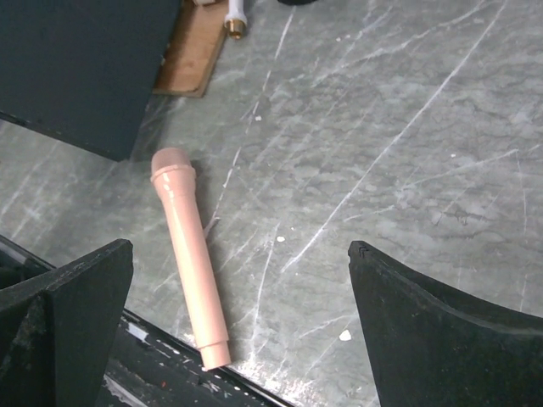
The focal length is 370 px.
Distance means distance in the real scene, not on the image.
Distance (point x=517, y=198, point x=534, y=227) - 2.5 cm
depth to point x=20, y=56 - 36.4 cm
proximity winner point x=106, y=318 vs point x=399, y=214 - point x=106, y=318
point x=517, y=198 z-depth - 29.9 cm
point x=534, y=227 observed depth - 28.9 cm
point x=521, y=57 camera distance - 32.7 cm
